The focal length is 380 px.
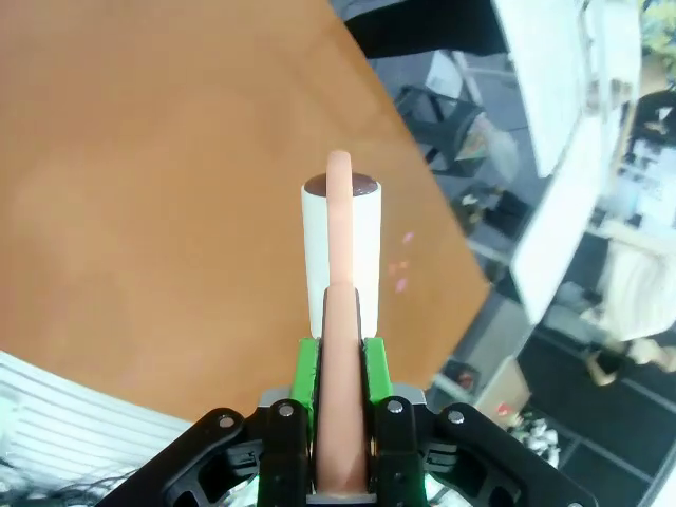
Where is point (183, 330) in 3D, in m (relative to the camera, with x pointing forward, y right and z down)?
(0.475, -0.204, 0.094)

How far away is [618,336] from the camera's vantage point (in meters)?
1.578

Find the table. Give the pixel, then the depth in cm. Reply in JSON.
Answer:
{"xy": [160, 211], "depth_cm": 40.1}

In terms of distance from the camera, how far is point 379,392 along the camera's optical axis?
4.53 inches

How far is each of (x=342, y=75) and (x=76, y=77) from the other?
342 mm

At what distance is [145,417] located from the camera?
0.577 metres

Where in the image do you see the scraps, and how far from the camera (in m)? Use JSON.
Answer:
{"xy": [401, 273], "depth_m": 0.742}

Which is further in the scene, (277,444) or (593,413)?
(593,413)

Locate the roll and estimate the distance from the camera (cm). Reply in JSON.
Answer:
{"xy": [367, 249], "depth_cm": 19.3}

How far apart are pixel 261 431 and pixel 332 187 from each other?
10.9 cm

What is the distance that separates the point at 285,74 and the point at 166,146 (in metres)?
0.172

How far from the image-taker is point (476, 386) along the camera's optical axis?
2259mm

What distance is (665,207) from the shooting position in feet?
9.096

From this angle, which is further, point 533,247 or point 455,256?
point 533,247

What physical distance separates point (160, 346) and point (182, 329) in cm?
3.9

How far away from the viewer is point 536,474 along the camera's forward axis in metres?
0.075

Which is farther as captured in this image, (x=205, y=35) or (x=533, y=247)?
(x=533, y=247)

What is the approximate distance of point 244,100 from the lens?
416 mm

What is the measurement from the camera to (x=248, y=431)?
97 millimetres

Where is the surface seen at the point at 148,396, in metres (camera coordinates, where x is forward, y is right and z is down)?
(0.471, -0.265, 0.193)
